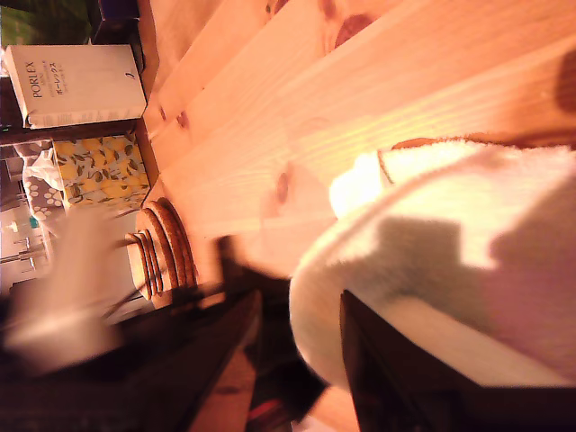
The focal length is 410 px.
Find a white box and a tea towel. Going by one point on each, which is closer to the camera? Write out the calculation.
White box: at (76, 83), depth ≈ 56.7 cm
Tea towel: at (450, 244), depth ≈ 19.6 cm
Depths: 19.6 < 56.7
Closer: tea towel
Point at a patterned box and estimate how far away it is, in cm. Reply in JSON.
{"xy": [94, 172], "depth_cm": 65.7}
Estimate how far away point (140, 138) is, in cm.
67.8
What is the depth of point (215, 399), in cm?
8.3
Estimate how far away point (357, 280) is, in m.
0.21
